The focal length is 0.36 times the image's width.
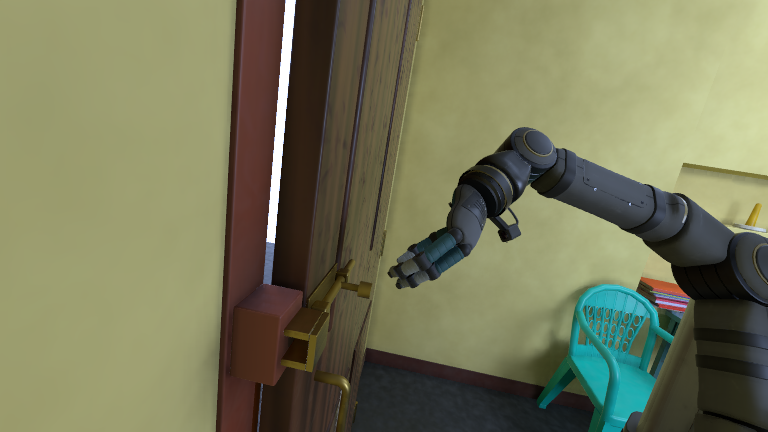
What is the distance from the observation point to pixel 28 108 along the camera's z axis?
0.291 ft

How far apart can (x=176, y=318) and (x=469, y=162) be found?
1626mm

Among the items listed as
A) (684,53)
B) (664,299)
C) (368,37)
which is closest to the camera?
(368,37)

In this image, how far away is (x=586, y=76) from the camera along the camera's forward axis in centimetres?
149.2

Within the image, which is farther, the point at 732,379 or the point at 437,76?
the point at 437,76

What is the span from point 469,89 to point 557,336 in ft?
5.026

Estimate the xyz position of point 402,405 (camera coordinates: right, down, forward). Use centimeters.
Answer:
(10.4, 106.5, 165.3)

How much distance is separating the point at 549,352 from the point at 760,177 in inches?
58.73

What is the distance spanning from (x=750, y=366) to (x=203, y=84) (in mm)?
582

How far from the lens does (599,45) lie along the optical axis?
1460 mm

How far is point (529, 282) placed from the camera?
172.8cm

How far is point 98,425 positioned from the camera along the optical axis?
0.429 feet

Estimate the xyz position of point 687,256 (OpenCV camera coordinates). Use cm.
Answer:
(38.5, 5.1, 37.4)

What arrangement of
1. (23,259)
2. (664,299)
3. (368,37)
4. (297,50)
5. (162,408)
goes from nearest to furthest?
(23,259) → (162,408) → (297,50) → (368,37) → (664,299)

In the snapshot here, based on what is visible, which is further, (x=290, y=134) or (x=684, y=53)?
(x=684, y=53)

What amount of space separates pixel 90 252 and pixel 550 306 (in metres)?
2.032

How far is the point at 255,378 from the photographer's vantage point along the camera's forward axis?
0.223m

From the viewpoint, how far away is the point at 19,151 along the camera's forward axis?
0.291 feet

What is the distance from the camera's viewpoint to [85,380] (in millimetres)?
121

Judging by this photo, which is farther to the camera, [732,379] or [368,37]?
[732,379]

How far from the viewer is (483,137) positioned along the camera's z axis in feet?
5.263

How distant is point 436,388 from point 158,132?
205.8 centimetres

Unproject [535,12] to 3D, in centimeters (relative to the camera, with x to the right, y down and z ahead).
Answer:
(75.4, -101.3, 146.4)
